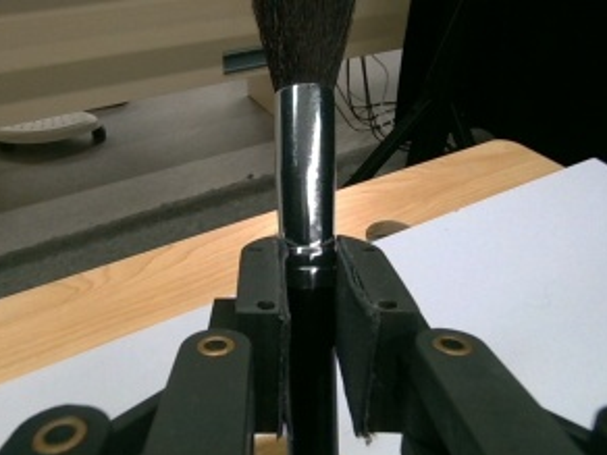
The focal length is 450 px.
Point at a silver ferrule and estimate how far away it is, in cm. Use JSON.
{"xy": [302, 111], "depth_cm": 8.7}
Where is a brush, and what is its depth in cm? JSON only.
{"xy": [302, 25], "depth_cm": 8.5}
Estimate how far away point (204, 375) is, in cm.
6.3
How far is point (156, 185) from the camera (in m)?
1.52
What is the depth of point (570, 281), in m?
0.33
